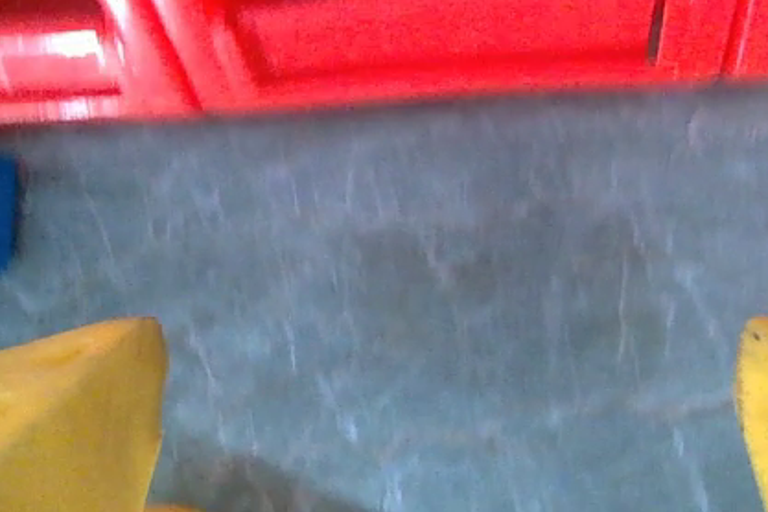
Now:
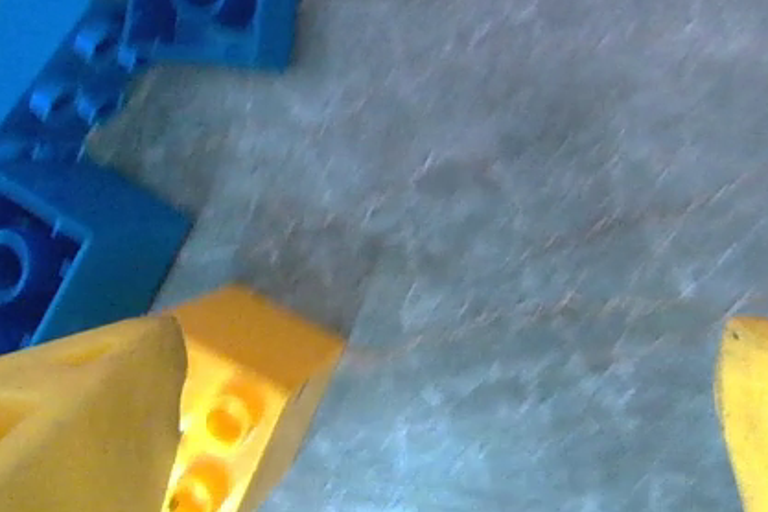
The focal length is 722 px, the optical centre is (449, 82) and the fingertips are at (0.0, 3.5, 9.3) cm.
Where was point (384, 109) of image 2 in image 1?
[97, 293]
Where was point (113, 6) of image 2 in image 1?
out of view
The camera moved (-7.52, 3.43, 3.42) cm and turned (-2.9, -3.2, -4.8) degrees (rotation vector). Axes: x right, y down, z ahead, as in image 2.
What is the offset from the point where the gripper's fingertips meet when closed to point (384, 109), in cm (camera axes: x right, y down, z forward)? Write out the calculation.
Match in image 1: (97, 293)
Lens distortion: small
With the camera's turn undone = (97, 293) rotated by (2.9, 3.2, 4.8) degrees = (135, 222)
Disparity in x = 135 - 384 = -249 px
Pixels from centre = 135 - 449 = -314 px
Depth = (focal length × move right - pixels from centre × move ahead) / disparity = (722 × (-7.52) - (-314) × 3.42) / (-249) = (-5429.44 - (-1073.88)) / (-249) = -4355.56 / (-249) = 17.5 cm
Right of the camera = (x - centre x) × depth / focal length = (384 - 449) × 17.5 / 722 = -1.6 cm
Down from the camera = (y - centre y) × depth / focal length = (109 - 82) × 17.5 / 722 = 0.7 cm
From the fingertips = (right, down, depth) - fingertips = (-1.6, 0.7, 17.5) - (0.0, 3.5, 9.3) = (-1.6, -2.8, 8.2) cm
Is that point where the fingertips would close? no
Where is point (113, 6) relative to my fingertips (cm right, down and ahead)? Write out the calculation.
Match in image 1: out of view, so can't triangulate
Estimated depth ≈ 15.8 cm
Right of the camera = (x - centre x) × depth / focal length = (113 - 449) × 15.8 / 722 = -7.4 cm
Down from the camera = (y - centre y) × depth / focal length = (6 - 82) × 15.8 / 722 = -1.7 cm
From the fingertips = (right, down, depth) - fingertips = (-7.4, -1.7, 15.8) - (0.0, 3.5, 9.3) = (-7.4, -5.2, 6.5) cm
Is that point where the fingertips would close? no
